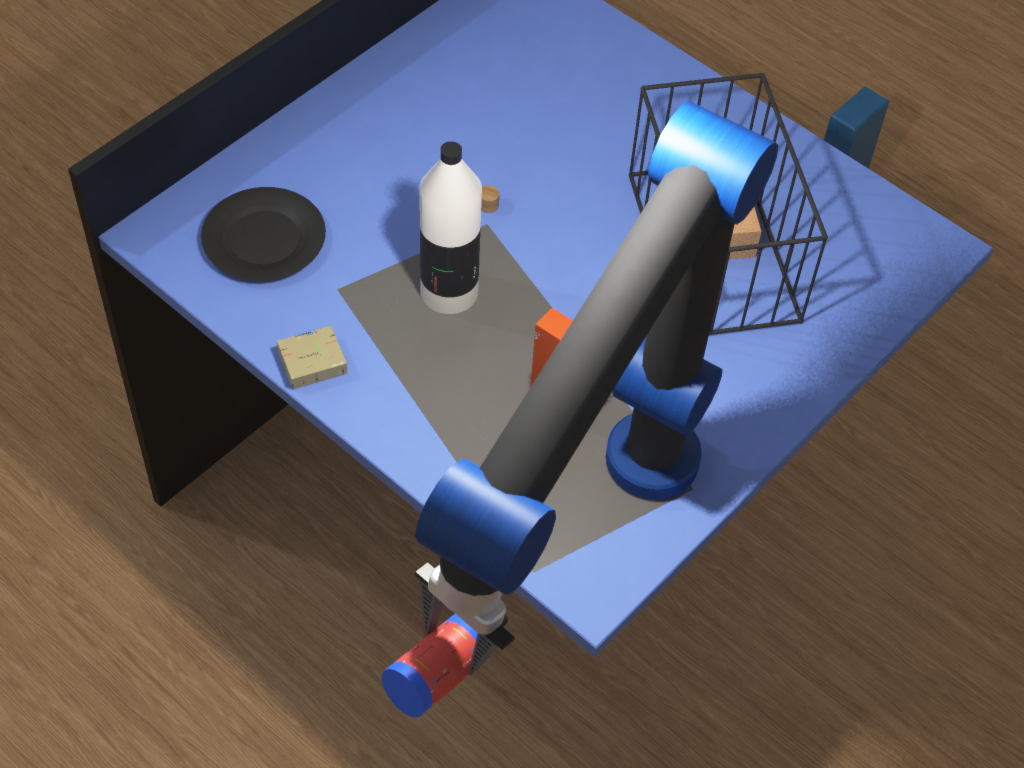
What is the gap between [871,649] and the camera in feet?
10.152

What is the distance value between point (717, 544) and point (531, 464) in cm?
154.4

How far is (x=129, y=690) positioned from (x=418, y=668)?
1.296 m

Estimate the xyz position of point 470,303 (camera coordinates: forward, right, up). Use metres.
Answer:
(2.517, -0.063, 0.121)

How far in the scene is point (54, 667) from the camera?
3010mm

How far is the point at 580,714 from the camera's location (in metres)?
2.996

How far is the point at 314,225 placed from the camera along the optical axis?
259.1 centimetres

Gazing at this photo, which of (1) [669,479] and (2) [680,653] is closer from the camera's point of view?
(1) [669,479]

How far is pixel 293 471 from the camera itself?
10.734 feet

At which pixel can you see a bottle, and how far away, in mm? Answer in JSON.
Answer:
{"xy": [431, 667], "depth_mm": 1861}

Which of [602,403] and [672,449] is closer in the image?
[602,403]

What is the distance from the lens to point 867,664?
3.076 m

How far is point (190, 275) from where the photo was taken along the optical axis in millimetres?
2539

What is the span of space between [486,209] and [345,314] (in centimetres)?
29.7

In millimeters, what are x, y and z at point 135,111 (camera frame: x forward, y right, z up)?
(3819, -862, 624)

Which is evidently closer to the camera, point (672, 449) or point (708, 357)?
point (672, 449)

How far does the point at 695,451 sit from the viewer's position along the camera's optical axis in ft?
7.695

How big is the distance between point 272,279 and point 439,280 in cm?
26.5
